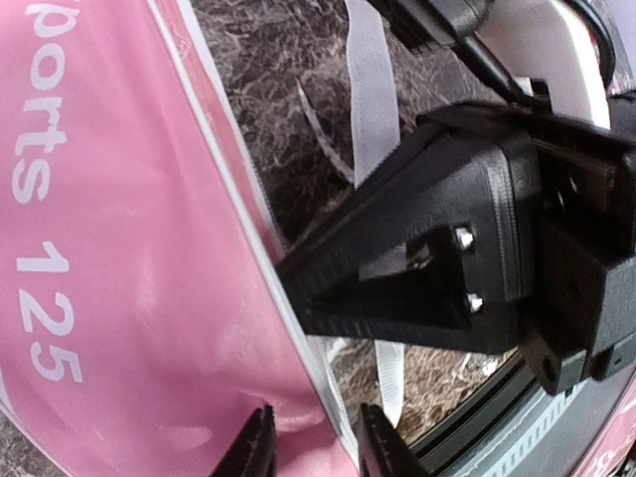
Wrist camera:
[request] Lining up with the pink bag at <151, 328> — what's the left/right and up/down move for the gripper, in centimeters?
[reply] 4.9 left and 2.7 up
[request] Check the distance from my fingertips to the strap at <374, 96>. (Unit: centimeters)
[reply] 12.1
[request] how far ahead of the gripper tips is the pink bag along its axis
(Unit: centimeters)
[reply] 0.9
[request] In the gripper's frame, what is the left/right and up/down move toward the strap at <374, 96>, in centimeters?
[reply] 2.3 right and 8.8 up
